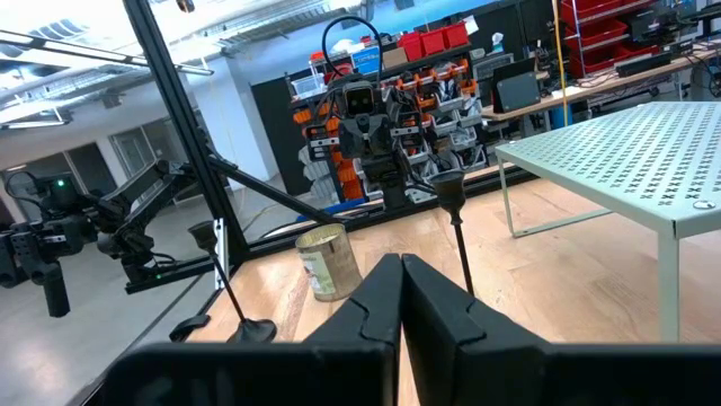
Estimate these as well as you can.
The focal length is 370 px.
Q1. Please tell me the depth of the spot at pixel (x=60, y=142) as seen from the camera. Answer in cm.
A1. The depth is 378.2 centimetres.

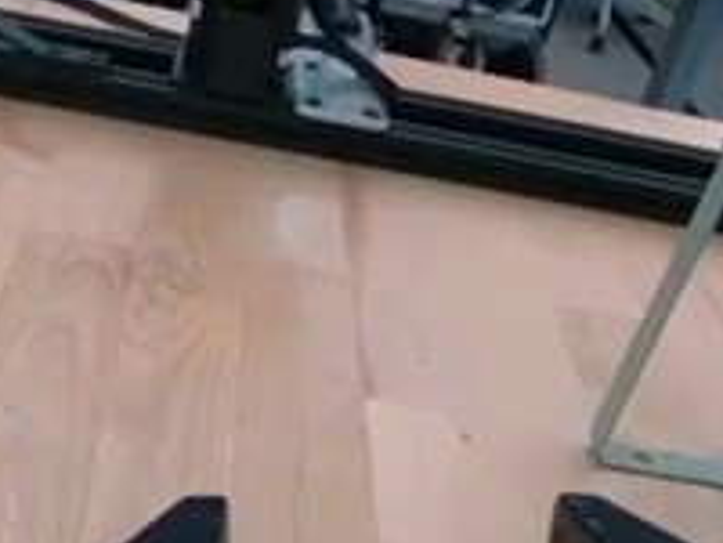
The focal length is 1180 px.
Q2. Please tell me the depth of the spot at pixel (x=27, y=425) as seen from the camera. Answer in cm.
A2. The depth is 37.3 centimetres.

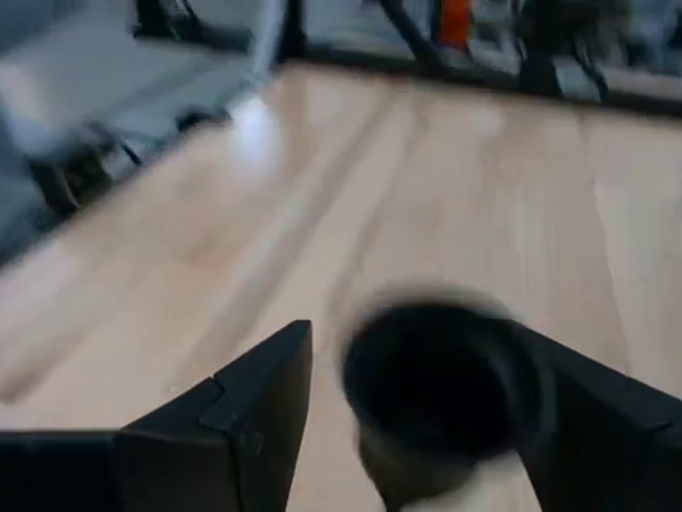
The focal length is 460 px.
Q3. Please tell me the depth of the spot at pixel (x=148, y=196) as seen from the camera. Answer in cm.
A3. The depth is 41.4 centimetres.

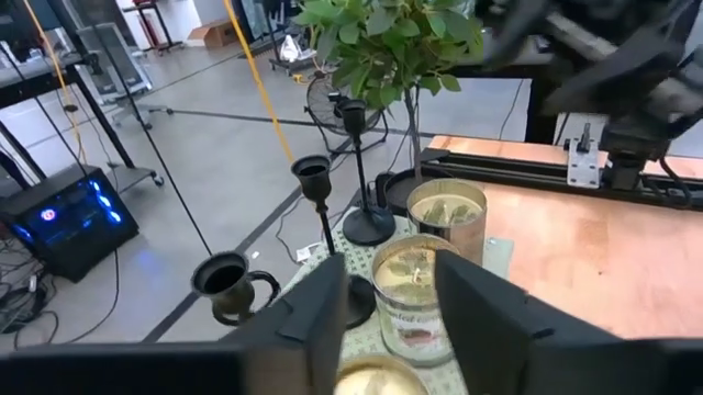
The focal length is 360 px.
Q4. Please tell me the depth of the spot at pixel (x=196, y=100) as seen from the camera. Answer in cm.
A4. The depth is 427.9 centimetres.

